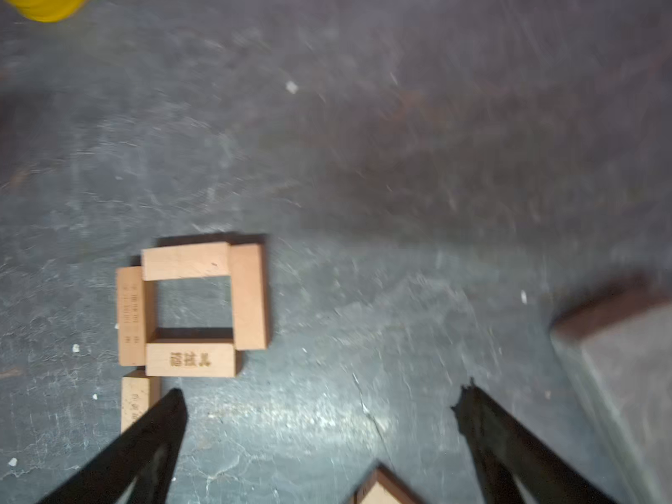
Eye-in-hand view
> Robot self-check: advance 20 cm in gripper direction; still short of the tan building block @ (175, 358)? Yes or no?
no
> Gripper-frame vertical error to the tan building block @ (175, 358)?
down 8.5 cm
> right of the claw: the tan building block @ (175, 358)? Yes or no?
no
